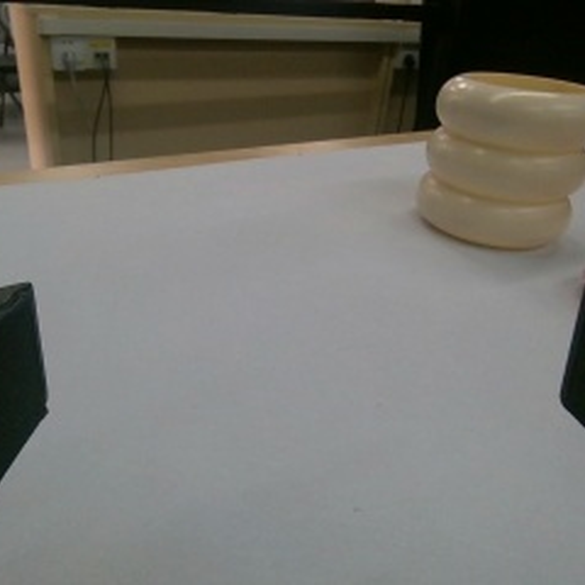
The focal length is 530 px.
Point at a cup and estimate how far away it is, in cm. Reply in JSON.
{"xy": [517, 157], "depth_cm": 31.8}
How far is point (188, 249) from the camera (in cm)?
32.7
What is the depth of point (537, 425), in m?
0.208
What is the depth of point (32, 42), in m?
1.376
